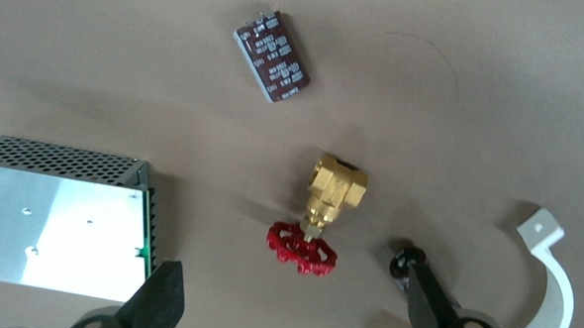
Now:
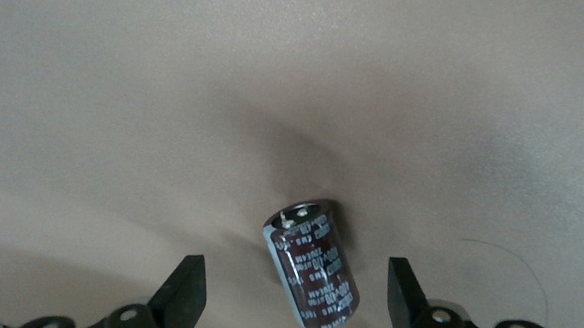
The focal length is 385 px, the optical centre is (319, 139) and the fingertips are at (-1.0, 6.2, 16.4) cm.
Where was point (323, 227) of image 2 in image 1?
[272, 20]
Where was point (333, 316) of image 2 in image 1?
[288, 87]
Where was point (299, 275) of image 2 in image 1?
[260, 57]
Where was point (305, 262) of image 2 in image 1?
[262, 46]
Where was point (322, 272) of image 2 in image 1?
[275, 53]
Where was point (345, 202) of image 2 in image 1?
[295, 14]
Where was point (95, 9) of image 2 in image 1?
out of view
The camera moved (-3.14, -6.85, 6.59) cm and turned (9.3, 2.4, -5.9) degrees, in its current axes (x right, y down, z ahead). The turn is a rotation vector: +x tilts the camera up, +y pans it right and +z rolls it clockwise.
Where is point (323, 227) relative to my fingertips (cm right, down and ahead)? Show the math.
In image 1: (272, 20)
Lens distortion: small
With the camera's turn undone = (272, 20) rotated by (-9.3, -2.4, 5.9) degrees = (267, 80)
Parallax in y = 80 - 227 = -147 px
Pixels from centre = 80 - 139 = -59 px
Depth = (focal length * move down - pixels from centre * move ahead) / parallax = (385 * (-6.85) - (-59) * 6.59) / (-147) = (-2637.25 - (-388.81)) / (-147) = -2248.44 / (-147) = 15.3 cm
Right of the camera = (x - centre x) * depth / focal length = (323 - 319) * 15.3 / 385 = 0.2 cm
Down from the camera = (y - centre y) * depth / focal length = (227 - 139) * 15.3 / 385 = 3.5 cm
Offset = (right, down, depth) - fingertips = (0.2, 3.5, 15.3) - (-1.0, 6.2, 16.4) = (1.2, -2.7, -1.1) cm
Is that point where the fingertips would close? no
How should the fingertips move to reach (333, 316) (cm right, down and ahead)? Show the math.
In image 1: (288, 87)
Lens distortion: small
With the camera's turn undone = (288, 87) rotated by (-9.3, -2.4, 5.9) degrees = (274, 146)
Parallax in y = 146 - 316 = -170 px
Pixels from centre = 146 - 139 = 7 px
Depth = (focal length * move down - pixels from centre * move ahead) / parallax = (385 * (-6.85) - 7 * 6.59) / (-170) = (-2637.25 - 46.13) / (-170) = -2683.38 / (-170) = 15.8 cm
Right of the camera = (x - centre x) * depth / focal length = (333 - 319) * 15.8 / 385 = 0.6 cm
Down from the camera = (y - centre y) * depth / focal length = (316 - 139) * 15.8 / 385 = 7.3 cm
Offset = (right, down, depth) - fingertips = (0.6, 7.3, 15.8) - (-1.0, 6.2, 16.4) = (1.6, 1.1, -0.6) cm
Is that point where the fingertips would close? maybe
